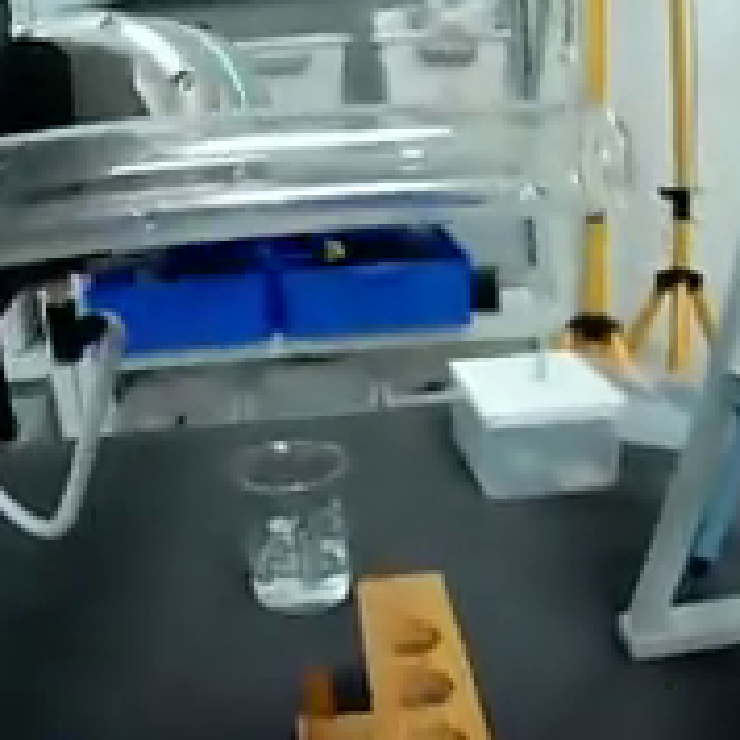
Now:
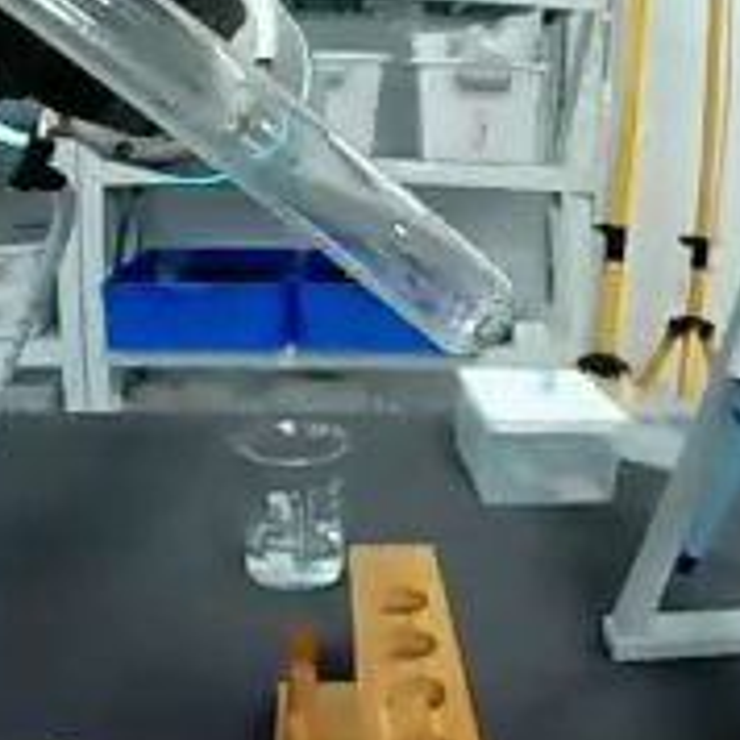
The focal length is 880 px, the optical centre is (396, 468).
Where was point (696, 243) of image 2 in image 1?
[676, 195]
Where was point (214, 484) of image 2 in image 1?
[215, 504]
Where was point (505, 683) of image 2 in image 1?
[523, 695]
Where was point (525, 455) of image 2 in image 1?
[525, 444]
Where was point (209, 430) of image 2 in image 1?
[206, 448]
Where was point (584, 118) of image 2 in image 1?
[552, 80]
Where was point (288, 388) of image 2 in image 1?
[280, 376]
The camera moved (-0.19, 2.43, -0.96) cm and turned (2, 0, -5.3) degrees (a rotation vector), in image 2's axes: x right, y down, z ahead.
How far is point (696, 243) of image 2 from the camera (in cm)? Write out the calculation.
Same point in image 1: (676, 195)
Lens distortion: too large to triangulate
Estimated depth ≈ 198.3 cm
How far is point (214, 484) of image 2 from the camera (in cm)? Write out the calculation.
Same point in image 1: (215, 504)
Lens distortion: small
Without the rotation = (215, 504) rotated by (-2, 0, 5.3) degrees = (211, 518)
Shift in y = 518 - 484 = 34 px
Pixels from centre = 518 - 468 = 50 px
Depth = (focal length × move down - pixels from centre × move ahead) / shift = (880 × 2.43 - 50 × (-0.96)) / 34 = (2138.4 - (-48)) / 34 = 2186.4 / 34 = 64.3 cm
